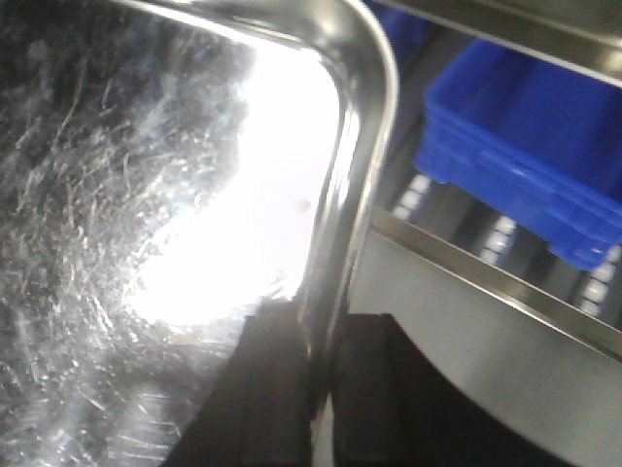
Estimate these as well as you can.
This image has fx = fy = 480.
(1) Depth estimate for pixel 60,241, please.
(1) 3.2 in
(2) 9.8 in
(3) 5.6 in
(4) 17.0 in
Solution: 3
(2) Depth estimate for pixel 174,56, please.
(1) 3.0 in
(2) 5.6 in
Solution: 2
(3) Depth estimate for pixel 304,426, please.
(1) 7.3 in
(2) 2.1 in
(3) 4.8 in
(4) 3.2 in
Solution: 4
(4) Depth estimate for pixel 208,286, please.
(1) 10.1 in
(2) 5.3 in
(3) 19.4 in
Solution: 2
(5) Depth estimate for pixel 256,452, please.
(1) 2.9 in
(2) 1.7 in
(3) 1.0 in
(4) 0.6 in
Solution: 1
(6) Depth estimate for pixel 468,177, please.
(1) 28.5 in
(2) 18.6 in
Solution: 1
